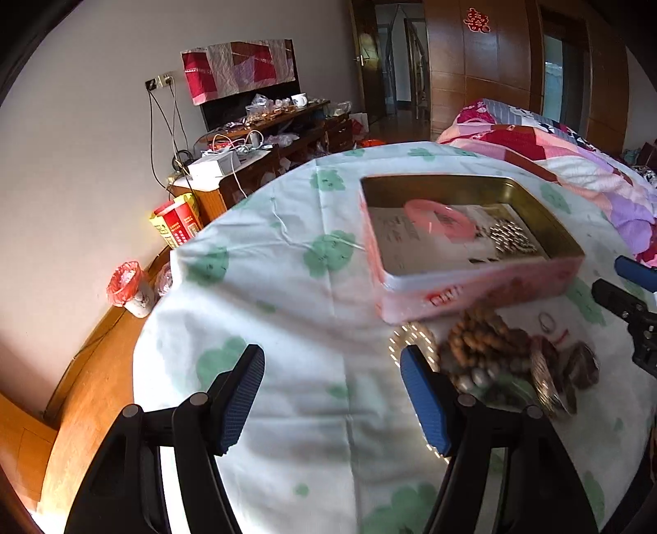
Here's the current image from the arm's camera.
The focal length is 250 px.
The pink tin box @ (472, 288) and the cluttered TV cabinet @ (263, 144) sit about 52.9 inches from each other.
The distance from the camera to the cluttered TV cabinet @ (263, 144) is 46.1 inches.
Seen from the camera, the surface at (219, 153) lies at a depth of 39.7 inches.
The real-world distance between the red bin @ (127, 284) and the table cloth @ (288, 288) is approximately 44.2 inches.
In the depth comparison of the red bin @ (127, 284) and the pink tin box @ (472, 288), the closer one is the pink tin box.
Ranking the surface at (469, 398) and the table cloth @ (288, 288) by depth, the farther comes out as the table cloth @ (288, 288).
